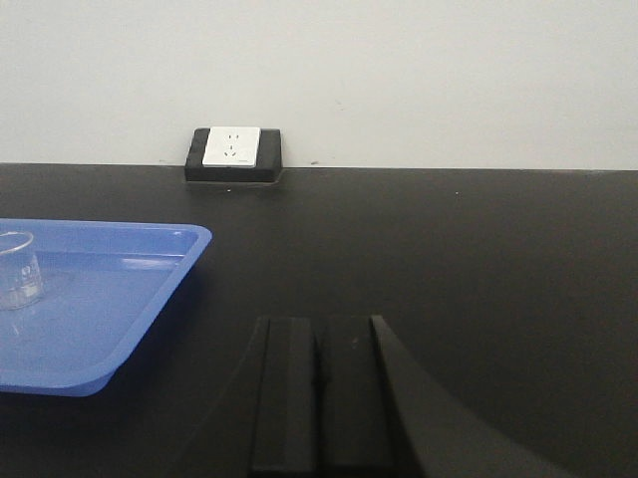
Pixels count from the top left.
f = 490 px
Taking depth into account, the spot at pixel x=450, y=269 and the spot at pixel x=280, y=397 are 46 cm apart.
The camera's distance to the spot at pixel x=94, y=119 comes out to 87 cm.
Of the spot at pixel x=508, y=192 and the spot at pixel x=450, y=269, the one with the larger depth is the spot at pixel x=508, y=192.
